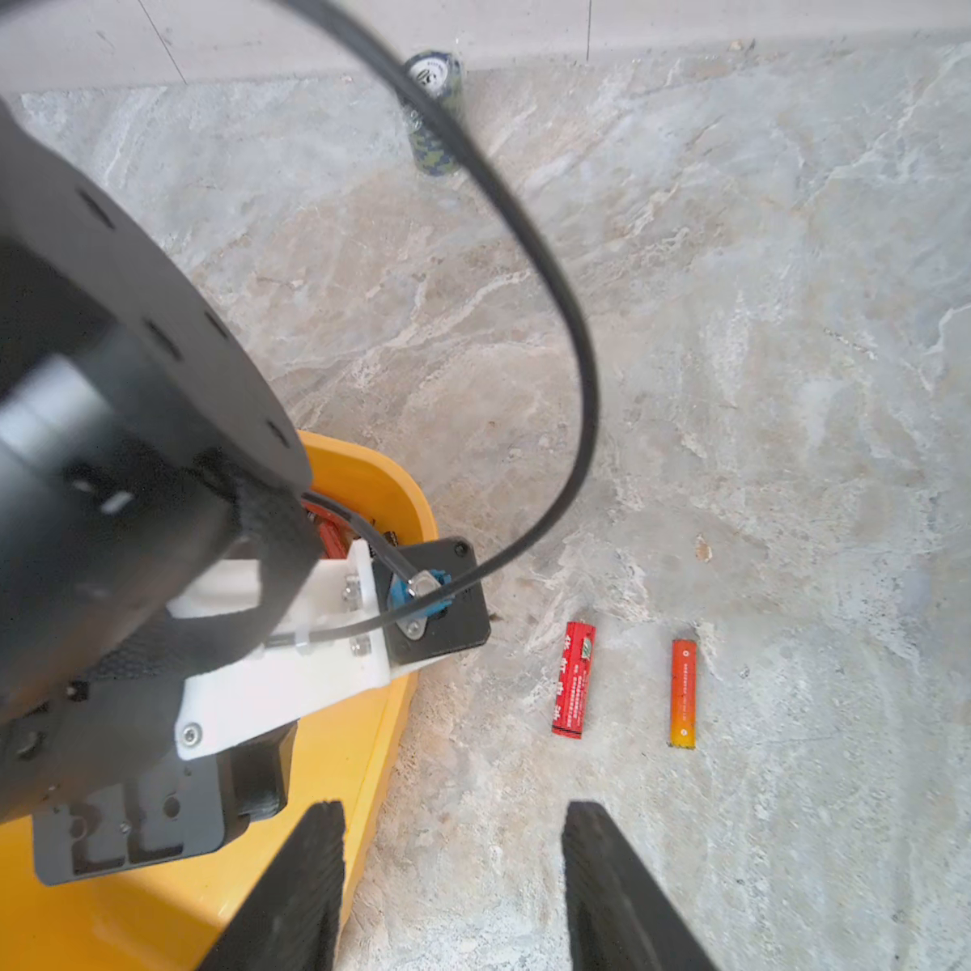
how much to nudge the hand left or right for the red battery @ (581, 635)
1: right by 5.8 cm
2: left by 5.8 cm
1: right by 5.8 cm
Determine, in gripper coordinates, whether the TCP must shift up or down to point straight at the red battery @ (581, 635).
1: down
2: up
1: down
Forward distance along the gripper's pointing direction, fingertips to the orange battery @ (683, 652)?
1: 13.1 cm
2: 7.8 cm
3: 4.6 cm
1: 13.1 cm
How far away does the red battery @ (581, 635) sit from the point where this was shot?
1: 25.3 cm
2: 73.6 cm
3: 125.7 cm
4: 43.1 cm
1: 25.3 cm
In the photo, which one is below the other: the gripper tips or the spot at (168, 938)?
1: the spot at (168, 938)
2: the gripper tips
1: the spot at (168, 938)
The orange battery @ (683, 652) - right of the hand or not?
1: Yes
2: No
1: Yes
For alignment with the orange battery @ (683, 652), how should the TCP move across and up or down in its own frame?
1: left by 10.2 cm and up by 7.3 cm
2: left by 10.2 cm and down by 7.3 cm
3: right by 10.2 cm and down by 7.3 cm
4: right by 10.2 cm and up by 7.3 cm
3: right by 10.2 cm and down by 7.3 cm
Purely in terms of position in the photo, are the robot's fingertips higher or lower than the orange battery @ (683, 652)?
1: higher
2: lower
2: lower
